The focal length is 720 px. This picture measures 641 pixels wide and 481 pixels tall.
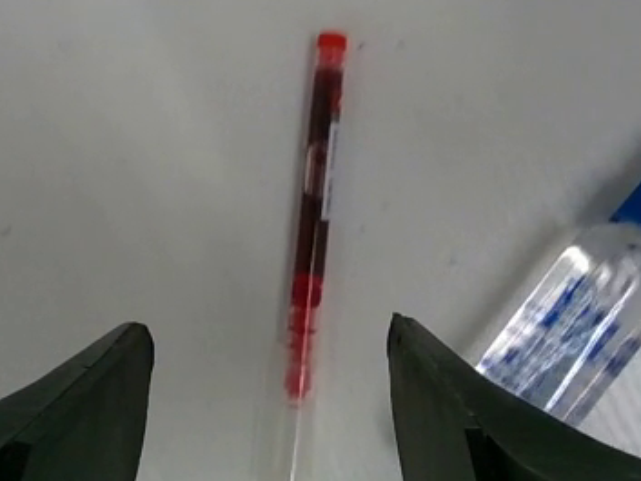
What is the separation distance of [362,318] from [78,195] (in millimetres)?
98

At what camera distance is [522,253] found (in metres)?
0.223

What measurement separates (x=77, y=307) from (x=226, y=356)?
0.164 ft

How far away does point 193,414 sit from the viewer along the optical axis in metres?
0.222

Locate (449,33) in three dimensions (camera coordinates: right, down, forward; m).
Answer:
(0.040, -0.065, 0.227)

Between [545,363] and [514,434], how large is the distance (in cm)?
12.7

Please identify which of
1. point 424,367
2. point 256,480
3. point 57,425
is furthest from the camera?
point 256,480

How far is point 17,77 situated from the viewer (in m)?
0.228

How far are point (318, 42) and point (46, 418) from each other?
161mm

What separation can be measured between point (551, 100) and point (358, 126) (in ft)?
0.198

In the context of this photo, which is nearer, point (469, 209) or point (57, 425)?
point (57, 425)

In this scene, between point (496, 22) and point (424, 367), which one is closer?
point (424, 367)

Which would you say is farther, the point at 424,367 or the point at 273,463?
the point at 273,463

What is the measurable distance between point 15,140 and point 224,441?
117 millimetres

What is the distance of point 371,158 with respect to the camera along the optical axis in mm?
225

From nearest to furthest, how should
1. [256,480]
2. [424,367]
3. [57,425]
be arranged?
1. [57,425]
2. [424,367]
3. [256,480]

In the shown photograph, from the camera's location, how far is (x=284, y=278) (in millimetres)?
224

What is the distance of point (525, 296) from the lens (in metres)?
0.223

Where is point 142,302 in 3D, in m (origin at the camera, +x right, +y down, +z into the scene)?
(-0.056, 0.019, 0.224)

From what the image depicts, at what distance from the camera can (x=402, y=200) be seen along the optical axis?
22.5 cm

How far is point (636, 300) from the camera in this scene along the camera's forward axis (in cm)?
20.2

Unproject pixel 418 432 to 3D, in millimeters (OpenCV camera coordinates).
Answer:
(15, 30, 112)

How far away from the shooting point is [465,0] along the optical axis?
0.227m
